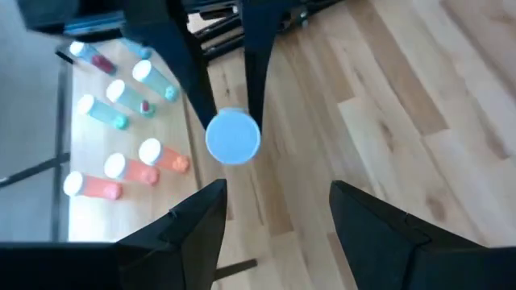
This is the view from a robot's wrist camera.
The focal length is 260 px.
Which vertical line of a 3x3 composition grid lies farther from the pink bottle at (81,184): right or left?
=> right
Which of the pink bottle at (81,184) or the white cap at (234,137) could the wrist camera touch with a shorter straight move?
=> the white cap
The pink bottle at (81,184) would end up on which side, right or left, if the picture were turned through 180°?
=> right
